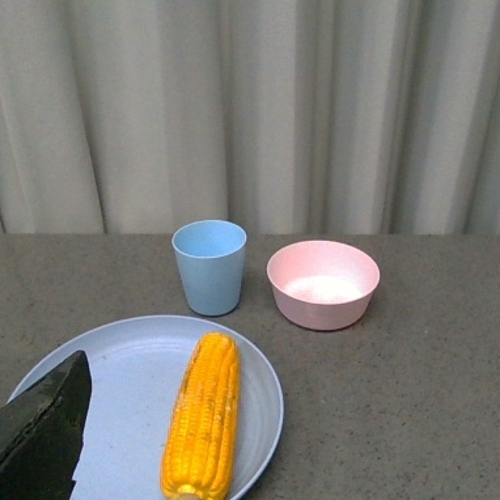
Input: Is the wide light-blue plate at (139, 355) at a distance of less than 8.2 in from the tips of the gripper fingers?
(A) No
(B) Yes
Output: A
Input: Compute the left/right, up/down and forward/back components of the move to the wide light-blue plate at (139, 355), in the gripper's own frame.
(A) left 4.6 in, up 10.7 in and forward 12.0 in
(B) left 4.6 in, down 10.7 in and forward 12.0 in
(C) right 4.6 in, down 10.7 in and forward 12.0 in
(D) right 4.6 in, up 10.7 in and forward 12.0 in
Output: B
